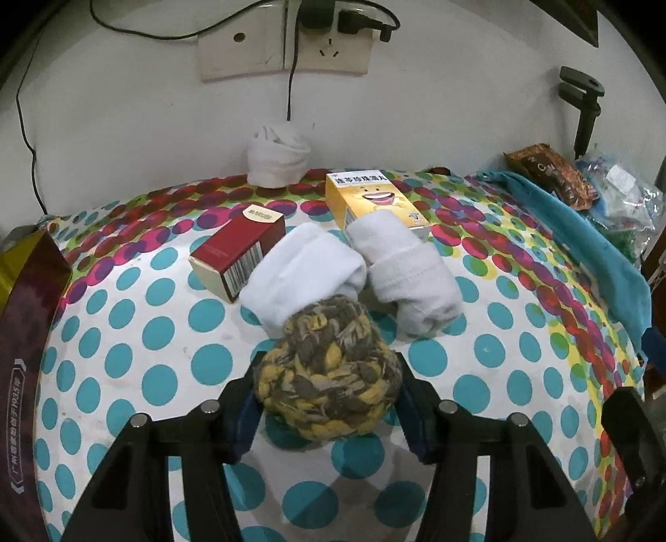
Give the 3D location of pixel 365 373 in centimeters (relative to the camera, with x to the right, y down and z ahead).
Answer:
(1.2, 2.9, 8.1)

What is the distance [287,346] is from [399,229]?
0.263ft

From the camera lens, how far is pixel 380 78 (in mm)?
200

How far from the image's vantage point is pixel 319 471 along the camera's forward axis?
93 mm

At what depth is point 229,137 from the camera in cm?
22.6

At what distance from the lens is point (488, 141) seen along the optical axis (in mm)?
270

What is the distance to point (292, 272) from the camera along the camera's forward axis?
115 millimetres

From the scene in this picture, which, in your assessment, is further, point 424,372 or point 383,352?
point 424,372

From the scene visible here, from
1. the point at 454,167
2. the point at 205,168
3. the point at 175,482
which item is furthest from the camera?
the point at 454,167

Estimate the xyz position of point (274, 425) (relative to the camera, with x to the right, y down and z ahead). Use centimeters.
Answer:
(-2.5, 6.5, 10.6)

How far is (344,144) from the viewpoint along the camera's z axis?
25.9cm

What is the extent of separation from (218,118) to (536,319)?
0.350 m

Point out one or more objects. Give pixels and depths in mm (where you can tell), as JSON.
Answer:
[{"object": "yellow box", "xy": [375, 200], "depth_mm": 176}, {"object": "socket", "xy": [316, 54]}, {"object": "dotted cloth", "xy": [137, 334], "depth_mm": 127}, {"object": "rope ball", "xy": [329, 371]}, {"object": "red box", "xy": [237, 254], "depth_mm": 136}]

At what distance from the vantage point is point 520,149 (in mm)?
278

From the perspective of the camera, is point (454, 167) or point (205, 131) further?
point (454, 167)

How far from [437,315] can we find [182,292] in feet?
0.512

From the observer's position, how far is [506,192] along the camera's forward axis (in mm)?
299

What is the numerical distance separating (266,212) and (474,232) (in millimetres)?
191
